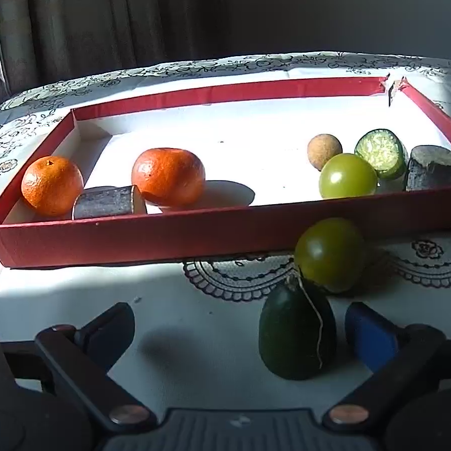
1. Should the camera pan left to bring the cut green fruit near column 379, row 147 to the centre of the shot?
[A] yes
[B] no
[B] no
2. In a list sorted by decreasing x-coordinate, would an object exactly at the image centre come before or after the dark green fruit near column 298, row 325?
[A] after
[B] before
[A] after
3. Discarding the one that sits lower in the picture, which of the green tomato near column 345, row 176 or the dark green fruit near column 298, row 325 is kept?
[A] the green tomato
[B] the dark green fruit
[A] the green tomato
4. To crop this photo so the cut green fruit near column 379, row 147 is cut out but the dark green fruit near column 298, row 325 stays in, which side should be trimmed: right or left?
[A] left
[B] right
[B] right
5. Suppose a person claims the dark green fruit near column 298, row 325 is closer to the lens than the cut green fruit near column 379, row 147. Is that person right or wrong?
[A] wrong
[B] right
[B] right
